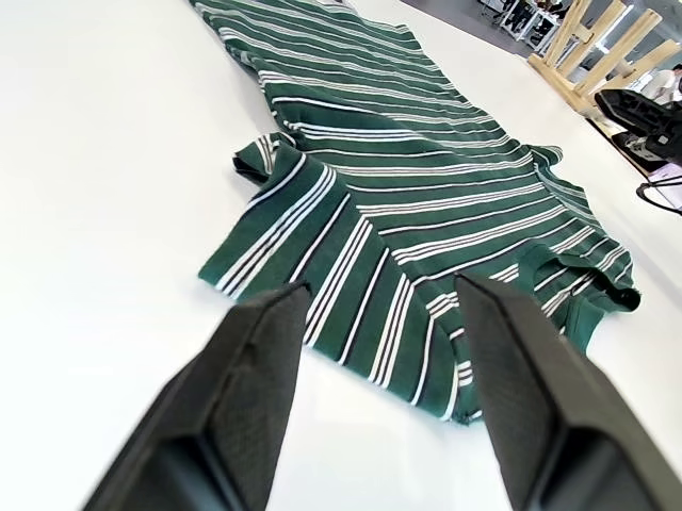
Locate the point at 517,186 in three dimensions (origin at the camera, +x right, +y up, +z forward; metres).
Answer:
(0.195, 0.103, 0.380)

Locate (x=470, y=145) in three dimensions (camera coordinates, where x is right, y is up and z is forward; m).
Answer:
(0.143, 0.155, 0.388)

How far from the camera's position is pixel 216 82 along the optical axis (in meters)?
0.254

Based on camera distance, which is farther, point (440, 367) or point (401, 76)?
point (401, 76)

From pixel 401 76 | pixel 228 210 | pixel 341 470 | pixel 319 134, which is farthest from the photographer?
pixel 401 76

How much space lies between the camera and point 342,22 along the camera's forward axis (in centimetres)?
41.9

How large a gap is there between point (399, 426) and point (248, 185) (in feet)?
0.542

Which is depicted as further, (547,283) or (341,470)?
(547,283)

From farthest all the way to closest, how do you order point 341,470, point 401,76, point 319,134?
1. point 401,76
2. point 319,134
3. point 341,470

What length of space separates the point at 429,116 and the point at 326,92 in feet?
0.456

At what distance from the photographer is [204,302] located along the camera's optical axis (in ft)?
0.499

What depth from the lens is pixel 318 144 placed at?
25.3 centimetres

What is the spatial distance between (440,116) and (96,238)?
0.380 m

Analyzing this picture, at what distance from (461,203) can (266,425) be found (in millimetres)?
281

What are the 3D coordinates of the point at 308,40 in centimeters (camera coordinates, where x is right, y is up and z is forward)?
(-4.6, 25.0, 34.6)

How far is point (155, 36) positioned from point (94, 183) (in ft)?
0.545

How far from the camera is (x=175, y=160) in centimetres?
19.2

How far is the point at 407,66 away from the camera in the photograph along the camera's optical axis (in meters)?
0.440

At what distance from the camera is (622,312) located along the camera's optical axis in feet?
1.085

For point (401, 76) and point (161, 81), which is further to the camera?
point (401, 76)

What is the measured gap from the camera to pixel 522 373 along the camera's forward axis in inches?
2.40

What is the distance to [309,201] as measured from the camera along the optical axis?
19.7cm

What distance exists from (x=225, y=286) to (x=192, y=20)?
0.903ft
